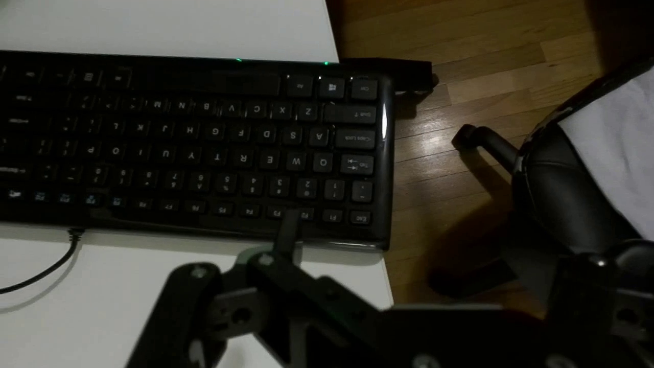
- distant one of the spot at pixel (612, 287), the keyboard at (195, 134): the keyboard at (195, 134)
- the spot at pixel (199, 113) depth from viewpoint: 278 mm
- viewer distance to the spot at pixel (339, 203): 261 mm
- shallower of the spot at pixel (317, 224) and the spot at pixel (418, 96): the spot at pixel (317, 224)
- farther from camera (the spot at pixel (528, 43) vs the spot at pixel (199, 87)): the spot at pixel (528, 43)
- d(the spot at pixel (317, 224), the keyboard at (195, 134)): 111 mm
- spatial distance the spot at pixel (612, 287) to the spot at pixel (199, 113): 260 mm
